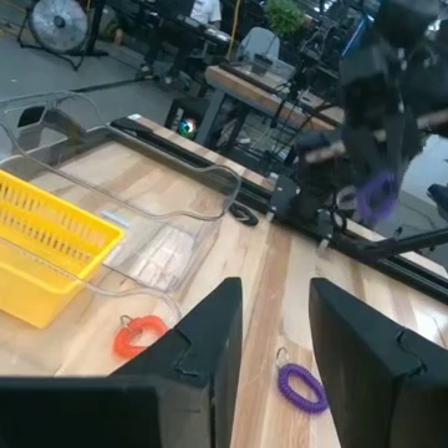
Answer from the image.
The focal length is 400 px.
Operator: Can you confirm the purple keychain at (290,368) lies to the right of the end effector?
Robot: yes
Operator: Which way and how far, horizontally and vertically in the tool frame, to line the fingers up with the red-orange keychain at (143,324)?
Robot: Move 10.2 centimetres to the left and 15.8 centimetres down.
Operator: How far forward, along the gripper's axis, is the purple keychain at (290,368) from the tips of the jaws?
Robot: 24.3 centimetres in the pointing direction.
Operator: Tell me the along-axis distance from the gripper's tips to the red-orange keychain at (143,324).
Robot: It's 22.6 centimetres.
